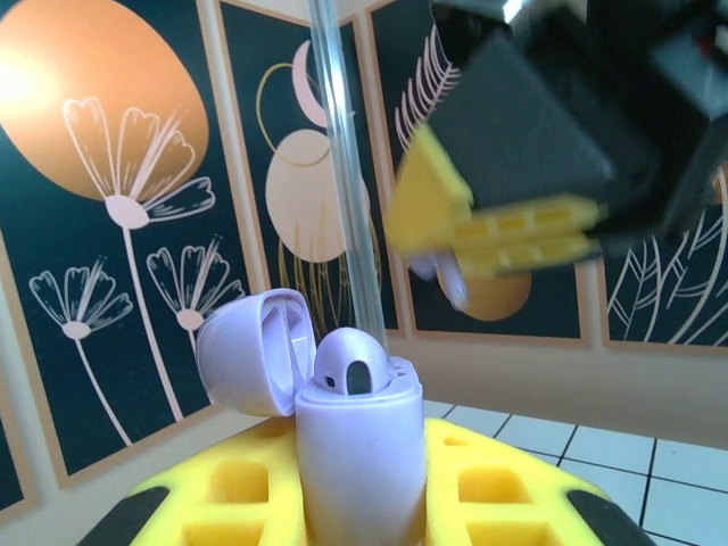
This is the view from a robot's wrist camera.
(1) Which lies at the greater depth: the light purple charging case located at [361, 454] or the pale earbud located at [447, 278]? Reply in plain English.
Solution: When the light purple charging case located at [361, 454] and the pale earbud located at [447, 278] are compared by camera distance, the farther is the pale earbud.
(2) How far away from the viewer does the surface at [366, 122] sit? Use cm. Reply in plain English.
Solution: In camera coordinates, the surface at [366, 122] has a depth of 87.5 cm.
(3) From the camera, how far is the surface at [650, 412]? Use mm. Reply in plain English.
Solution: The surface at [650, 412] appears at a camera distance of 675 mm.
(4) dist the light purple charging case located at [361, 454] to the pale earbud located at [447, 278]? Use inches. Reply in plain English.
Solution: The light purple charging case located at [361, 454] and the pale earbud located at [447, 278] are 3.8 in apart.
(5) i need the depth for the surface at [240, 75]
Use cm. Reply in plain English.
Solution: From the lens, the surface at [240, 75] is about 73.4 cm away.
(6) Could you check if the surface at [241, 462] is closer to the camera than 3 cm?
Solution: No
